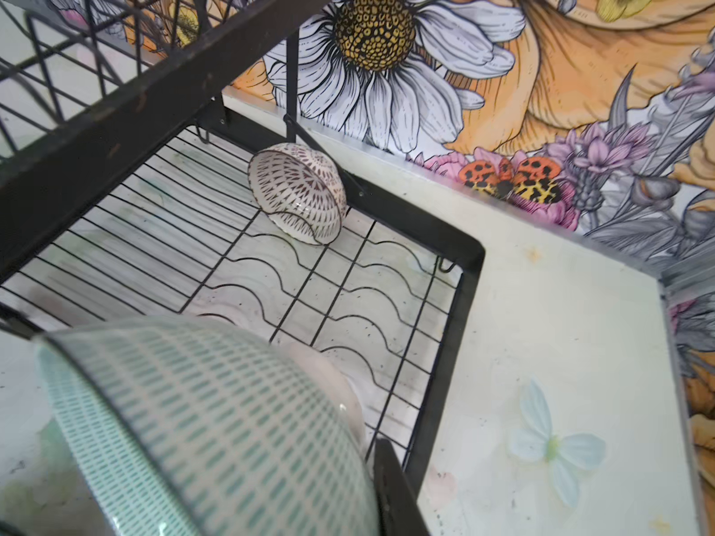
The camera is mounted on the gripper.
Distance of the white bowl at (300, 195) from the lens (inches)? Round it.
15 inches.
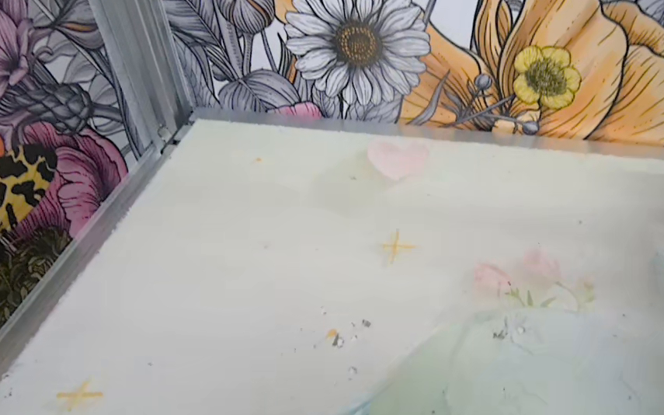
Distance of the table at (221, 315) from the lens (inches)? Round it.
14 inches.
